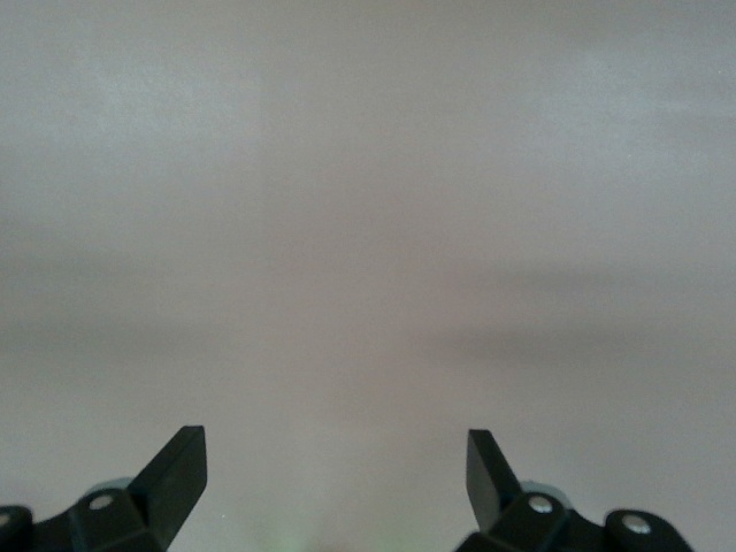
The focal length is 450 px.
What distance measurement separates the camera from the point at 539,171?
1.602ft

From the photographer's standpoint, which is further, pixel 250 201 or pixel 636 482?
pixel 636 482

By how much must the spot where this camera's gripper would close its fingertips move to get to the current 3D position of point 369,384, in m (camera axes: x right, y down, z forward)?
(0.009, 0.069, 0.374)

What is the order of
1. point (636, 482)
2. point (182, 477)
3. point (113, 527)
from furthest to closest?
1. point (636, 482)
2. point (182, 477)
3. point (113, 527)

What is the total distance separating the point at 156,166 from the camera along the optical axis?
493 millimetres

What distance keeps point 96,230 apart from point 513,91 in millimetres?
491

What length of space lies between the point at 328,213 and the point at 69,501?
0.507m

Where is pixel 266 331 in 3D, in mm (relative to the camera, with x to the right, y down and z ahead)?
(-124, 64, 527)

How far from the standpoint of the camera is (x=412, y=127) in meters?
0.482

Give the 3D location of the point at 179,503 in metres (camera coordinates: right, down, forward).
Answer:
(-0.056, 0.066, 0.129)

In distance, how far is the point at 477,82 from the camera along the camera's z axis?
0.472m

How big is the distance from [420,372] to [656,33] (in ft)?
1.456

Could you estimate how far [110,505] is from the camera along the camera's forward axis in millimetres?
105

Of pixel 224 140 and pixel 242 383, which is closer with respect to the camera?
pixel 224 140

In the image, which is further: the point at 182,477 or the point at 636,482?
the point at 636,482

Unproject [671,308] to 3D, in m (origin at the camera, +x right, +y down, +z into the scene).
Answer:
(0.349, 0.036, 0.514)

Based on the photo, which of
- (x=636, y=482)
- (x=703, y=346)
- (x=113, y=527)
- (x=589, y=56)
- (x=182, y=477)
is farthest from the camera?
(x=636, y=482)

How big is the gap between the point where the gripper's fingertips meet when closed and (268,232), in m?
0.373

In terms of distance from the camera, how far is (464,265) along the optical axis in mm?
509

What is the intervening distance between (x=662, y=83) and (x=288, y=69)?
0.399 metres

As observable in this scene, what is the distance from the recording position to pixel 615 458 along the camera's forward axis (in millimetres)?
551

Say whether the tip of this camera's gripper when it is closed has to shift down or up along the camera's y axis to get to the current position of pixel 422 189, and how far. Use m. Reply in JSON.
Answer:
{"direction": "up", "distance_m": 0.158}

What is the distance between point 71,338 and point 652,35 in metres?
0.735

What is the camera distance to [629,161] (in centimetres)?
48.4

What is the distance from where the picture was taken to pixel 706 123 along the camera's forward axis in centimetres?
47.4

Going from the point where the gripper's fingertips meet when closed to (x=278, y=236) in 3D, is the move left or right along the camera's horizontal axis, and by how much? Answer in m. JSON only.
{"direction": "left", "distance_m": 0.094}

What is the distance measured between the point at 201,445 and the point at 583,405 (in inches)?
20.19
